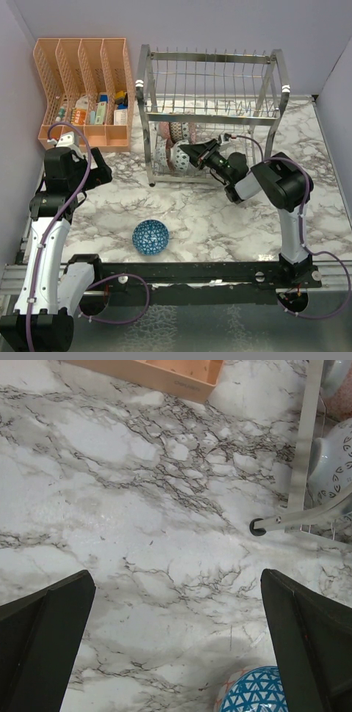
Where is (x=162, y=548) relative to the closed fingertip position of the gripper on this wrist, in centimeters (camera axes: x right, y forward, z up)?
(-1.7, 19.6, 0.6)

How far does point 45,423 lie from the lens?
0.32 metres

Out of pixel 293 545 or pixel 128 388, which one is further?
pixel 293 545

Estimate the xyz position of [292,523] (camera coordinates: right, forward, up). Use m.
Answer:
(0.123, 0.298, 0.013)

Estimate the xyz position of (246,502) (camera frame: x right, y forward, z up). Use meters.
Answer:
(0.093, 0.375, 0.044)

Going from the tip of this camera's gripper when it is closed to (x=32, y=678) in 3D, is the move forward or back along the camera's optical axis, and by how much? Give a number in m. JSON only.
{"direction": "back", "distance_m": 0.053}

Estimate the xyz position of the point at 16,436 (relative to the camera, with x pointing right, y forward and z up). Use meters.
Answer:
(-0.170, 0.315, 0.106)

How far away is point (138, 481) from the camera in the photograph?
34.3 centimetres

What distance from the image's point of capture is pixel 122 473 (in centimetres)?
33.9

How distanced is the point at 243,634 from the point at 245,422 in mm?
280

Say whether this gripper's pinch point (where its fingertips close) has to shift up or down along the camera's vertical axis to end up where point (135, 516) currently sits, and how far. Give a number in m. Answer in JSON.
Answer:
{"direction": "up", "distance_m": 0.043}

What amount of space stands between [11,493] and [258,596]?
31.4cm

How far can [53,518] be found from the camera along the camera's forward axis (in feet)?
1.04

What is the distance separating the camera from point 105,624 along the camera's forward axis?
1.065ft

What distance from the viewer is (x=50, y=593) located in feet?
0.36

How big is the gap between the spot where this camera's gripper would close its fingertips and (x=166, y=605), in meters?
0.20

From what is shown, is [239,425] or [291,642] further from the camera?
[239,425]

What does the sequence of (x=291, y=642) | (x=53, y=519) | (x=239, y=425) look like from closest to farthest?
(x=291, y=642) → (x=53, y=519) → (x=239, y=425)

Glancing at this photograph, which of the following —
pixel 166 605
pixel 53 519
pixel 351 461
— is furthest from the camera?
pixel 166 605

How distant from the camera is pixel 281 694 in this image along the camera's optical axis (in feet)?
0.96

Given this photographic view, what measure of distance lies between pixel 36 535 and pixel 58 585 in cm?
21.7

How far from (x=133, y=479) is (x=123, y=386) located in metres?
0.11

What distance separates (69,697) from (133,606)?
0.381 feet

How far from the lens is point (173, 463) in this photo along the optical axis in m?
0.35

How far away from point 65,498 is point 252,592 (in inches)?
10.03

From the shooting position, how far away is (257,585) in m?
0.37

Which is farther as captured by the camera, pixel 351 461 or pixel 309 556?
pixel 309 556
